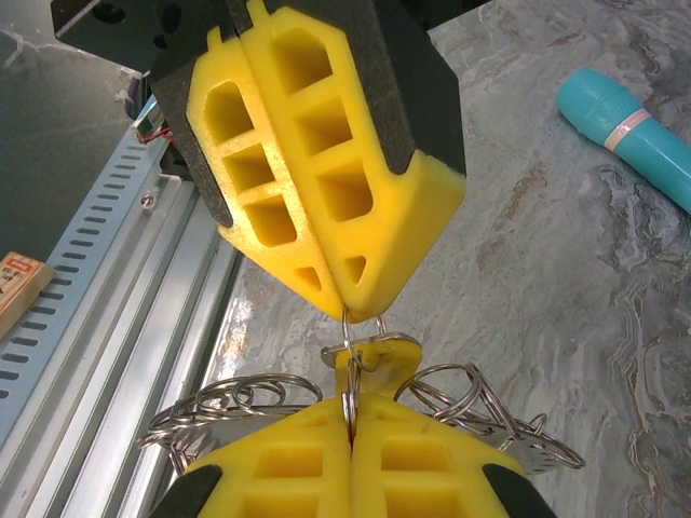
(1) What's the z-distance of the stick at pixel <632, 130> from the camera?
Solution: 32.6 centimetres.
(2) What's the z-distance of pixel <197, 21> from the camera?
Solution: 8.3 centimetres.
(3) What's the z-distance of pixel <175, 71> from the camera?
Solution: 8.6 centimetres.
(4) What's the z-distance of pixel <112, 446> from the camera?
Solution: 23.7 centimetres.
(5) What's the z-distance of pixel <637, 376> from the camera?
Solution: 25.9 centimetres.
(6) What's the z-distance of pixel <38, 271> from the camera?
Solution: 27.7 centimetres.
